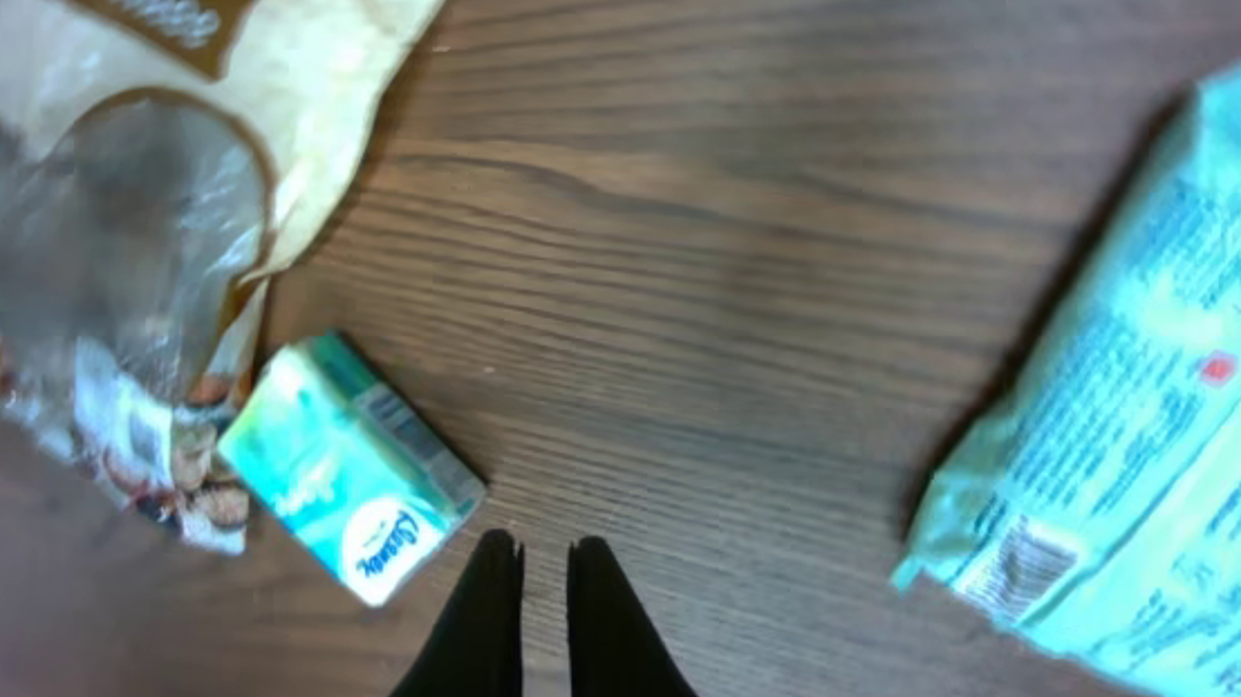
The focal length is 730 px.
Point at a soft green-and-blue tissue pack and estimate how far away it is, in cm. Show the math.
Pixel: (339, 456)
Opposite edges: (261, 380), (433, 552)
Size in the image = √((433 − 261)² + (552 − 380)²) = 243 px
True size ≈ 7.5 cm
Depth = focal length × true size ÷ size in the image = 730 × 7.5 ÷ 243 = 22.5 cm
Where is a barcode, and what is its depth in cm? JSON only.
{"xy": [1015, 574], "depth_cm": 15.8}
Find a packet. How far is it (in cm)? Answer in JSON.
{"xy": [204, 28], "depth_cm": 20.1}
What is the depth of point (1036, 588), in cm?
15.6
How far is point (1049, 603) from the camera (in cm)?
15.6
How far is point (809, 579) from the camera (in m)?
0.201
